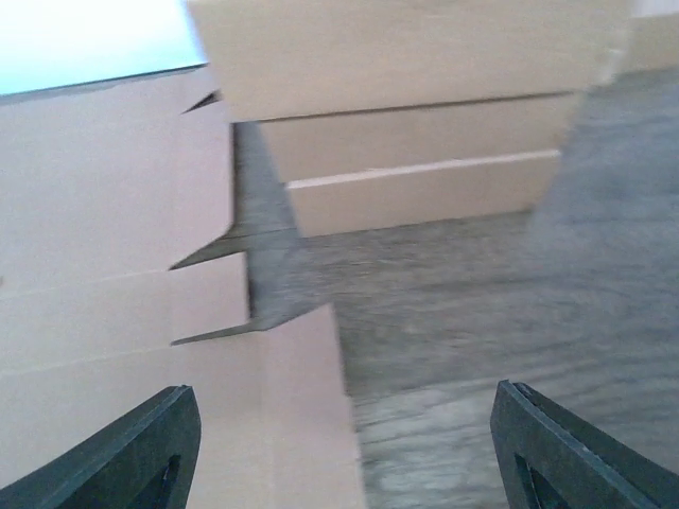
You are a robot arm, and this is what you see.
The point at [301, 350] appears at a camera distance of 25.8cm.
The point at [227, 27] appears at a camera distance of 16.7cm.
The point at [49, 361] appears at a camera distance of 28.7cm.
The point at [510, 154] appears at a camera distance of 26.6cm.
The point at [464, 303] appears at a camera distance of 28.6cm.
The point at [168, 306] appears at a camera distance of 29.9cm.
